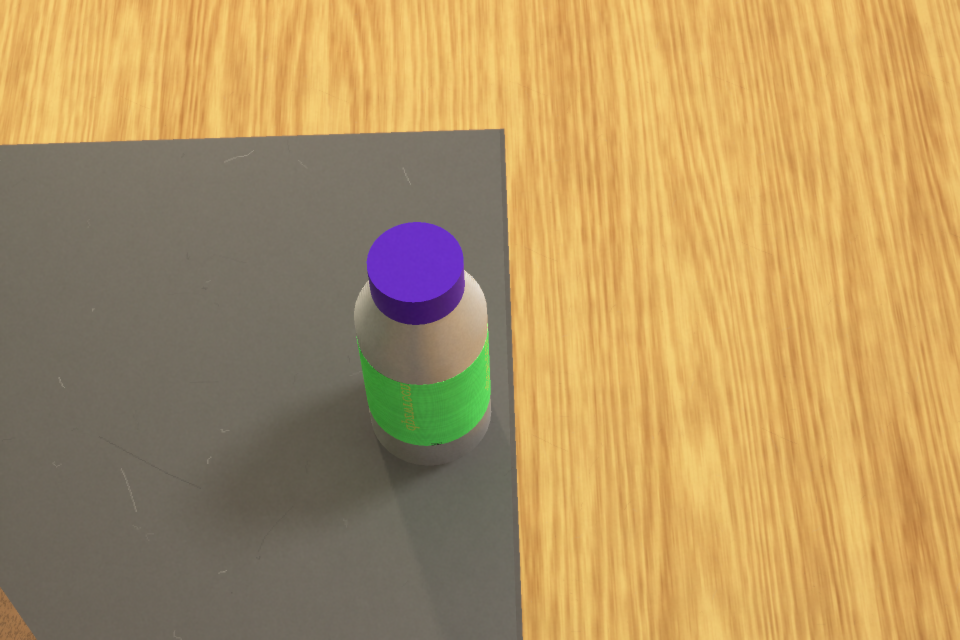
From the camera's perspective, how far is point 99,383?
0.60 m

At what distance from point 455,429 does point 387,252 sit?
79 mm

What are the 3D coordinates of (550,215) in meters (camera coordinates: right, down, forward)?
(0.067, -0.099, 1.549)

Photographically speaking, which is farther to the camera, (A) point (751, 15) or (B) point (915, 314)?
(A) point (751, 15)

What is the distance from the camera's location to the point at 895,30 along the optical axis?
65.40 inches

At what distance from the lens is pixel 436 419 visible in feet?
1.79

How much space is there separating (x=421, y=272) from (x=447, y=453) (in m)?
0.09

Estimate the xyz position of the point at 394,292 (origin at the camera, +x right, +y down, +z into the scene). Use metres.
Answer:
(-0.026, -0.008, 0.499)

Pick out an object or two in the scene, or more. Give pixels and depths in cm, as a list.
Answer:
- bottle (423, 346): 51.3 cm

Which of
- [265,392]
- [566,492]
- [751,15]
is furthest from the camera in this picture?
[751,15]

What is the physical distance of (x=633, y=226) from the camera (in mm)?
1540

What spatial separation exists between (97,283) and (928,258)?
1054 millimetres

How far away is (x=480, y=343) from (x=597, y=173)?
1063mm

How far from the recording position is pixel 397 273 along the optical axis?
50.3 centimetres

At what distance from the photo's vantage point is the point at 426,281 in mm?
501

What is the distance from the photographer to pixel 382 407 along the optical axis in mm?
550

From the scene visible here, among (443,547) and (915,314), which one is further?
(915,314)

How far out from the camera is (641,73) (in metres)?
1.64
